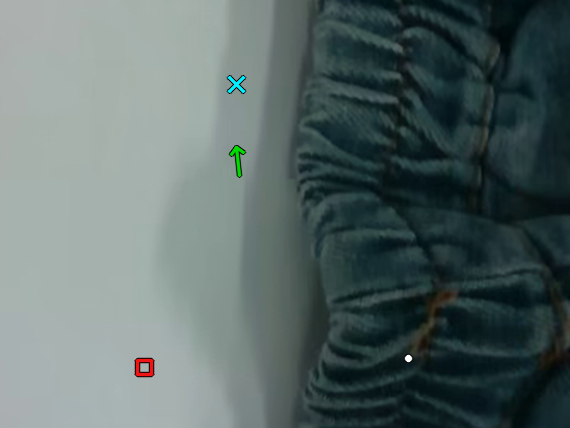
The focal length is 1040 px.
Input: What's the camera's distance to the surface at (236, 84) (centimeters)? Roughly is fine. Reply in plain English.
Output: The z-distance from the camera to the surface at (236, 84) is 21 cm.
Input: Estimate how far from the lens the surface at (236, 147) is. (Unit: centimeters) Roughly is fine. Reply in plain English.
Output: The distance between the lens and the surface at (236, 147) is 20 cm.
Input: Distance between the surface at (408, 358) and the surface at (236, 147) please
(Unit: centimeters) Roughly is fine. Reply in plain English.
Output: Measured in 3D, the distance from the surface at (408, 358) to the surface at (236, 147) is 5 cm.
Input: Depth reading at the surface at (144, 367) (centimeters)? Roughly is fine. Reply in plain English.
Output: The estimated depth of the surface at (144, 367) from the camera is 19 cm.
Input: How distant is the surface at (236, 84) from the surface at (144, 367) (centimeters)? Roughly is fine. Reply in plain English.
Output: The surface at (144, 367) and the surface at (236, 84) are 6 cm apart.
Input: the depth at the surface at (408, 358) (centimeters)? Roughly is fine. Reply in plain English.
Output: The distance between the camera and the surface at (408, 358) comes out to 20 cm.
